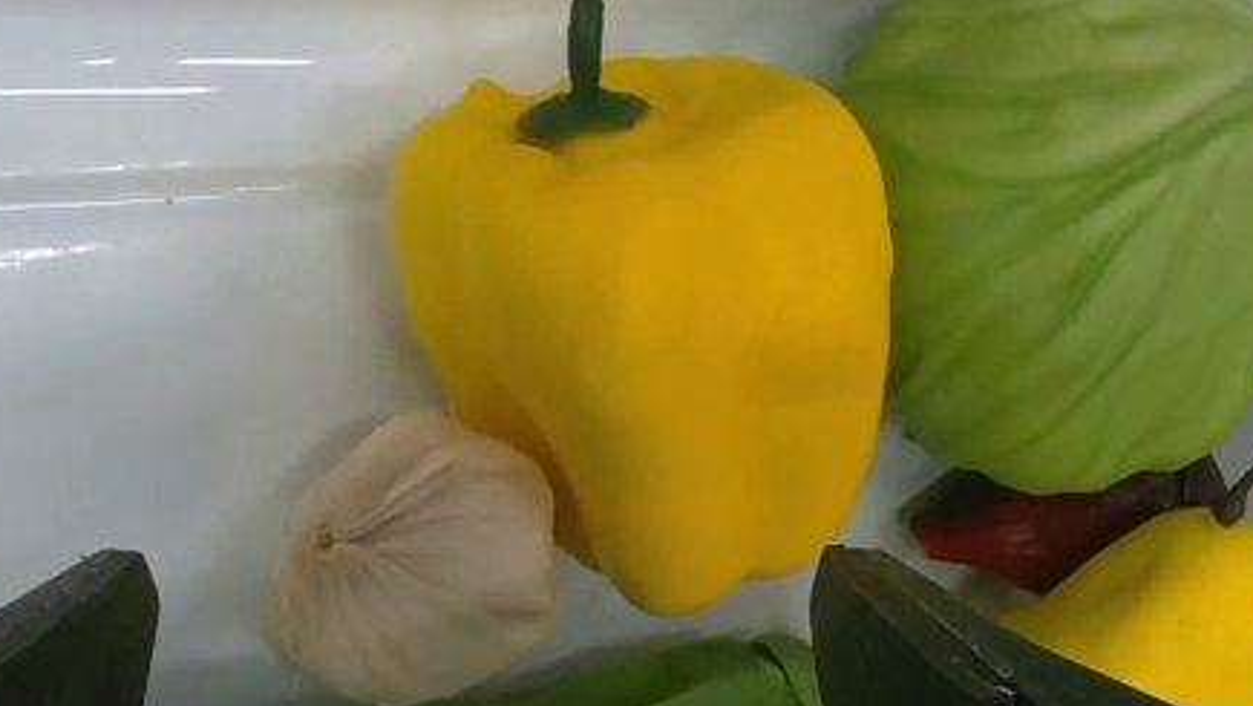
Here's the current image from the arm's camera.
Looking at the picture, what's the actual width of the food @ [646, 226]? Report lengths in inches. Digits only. 3.6
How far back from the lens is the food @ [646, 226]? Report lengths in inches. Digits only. 6.8
